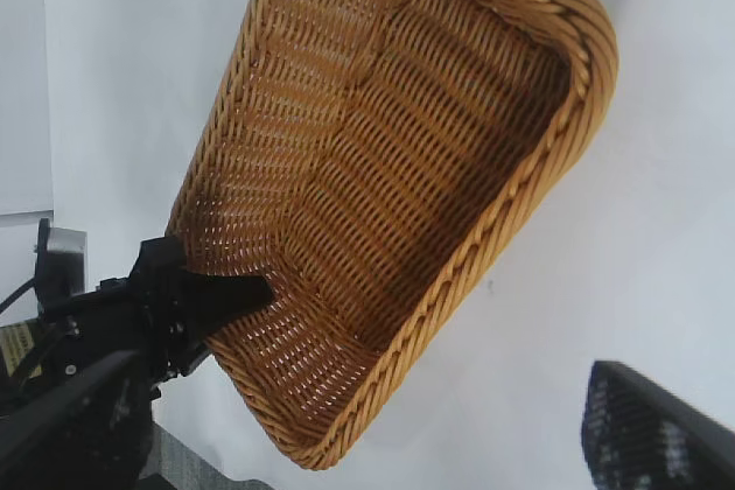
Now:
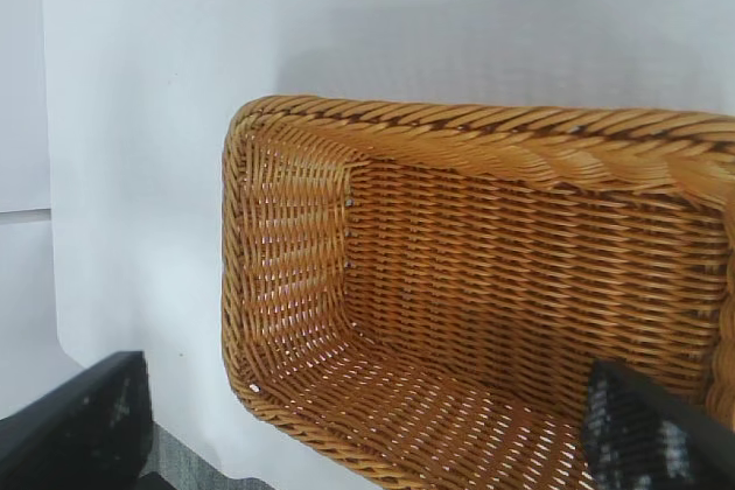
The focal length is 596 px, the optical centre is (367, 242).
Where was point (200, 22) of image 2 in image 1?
[199, 23]
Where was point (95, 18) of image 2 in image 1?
[93, 19]
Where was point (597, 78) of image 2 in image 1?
hidden
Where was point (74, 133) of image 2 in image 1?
[73, 135]
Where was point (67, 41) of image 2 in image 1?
[65, 42]
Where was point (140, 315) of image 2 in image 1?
hidden
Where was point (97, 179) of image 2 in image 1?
[97, 180]
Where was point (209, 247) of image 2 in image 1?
hidden
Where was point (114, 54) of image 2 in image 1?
[113, 55]
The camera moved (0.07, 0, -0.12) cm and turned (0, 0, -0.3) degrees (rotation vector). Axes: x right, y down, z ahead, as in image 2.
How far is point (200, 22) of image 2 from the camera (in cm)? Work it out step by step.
In image 1: (199, 23)
Lens distortion: small
Corrected for the turn = (199, 23) rotated by (0, 0, 0.3) degrees = (200, 22)
Disparity in x = 200 - 200 = 0 px, too small to triangulate
Estimated depth: about 48.0 cm
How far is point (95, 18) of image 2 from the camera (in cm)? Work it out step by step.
In image 1: (93, 19)
Lens distortion: small
Corrected for the turn = (93, 19) rotated by (0, 0, 0.3) degrees = (94, 18)
Disparity in x = 94 - 95 = -1 px, too small to triangulate
Estimated depth: about 57.7 cm
